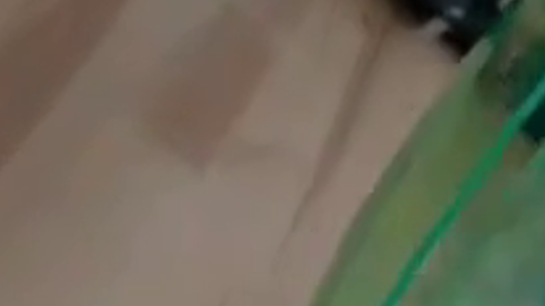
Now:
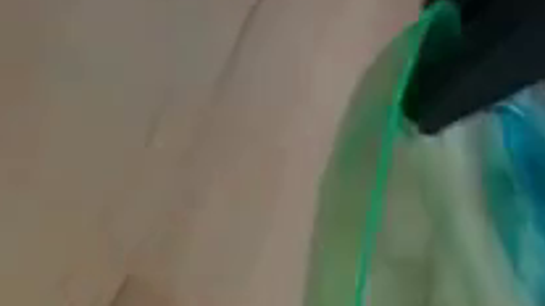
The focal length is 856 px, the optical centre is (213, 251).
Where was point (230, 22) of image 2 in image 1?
[282, 221]
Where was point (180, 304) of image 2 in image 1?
out of view
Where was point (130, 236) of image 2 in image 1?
out of view
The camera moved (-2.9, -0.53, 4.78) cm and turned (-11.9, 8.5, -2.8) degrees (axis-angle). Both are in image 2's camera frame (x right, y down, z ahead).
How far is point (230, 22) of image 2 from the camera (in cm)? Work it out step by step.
In image 1: (282, 221)
Lens distortion: small
With the camera's turn undone = (282, 221) rotated by (11.9, -8.5, 2.8) degrees = (160, 39)
Disparity in x = 160 − 230 = -70 px
Pixels from centre = 160 − 213 = -53 px
Depth = (focal length × move right − pixels from centre × move ahead) ÷ disparity = (856 × (-2.9) − (-53) × 4.78) ÷ (-70) = (-2482.4 − (-253.34)) ÷ (-70) = -2229.06 ÷ (-70) = 31.8 cm
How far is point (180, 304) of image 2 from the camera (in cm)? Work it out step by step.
In image 1: out of view, so can't triangulate
Depth by eye ≈ 26.6 cm
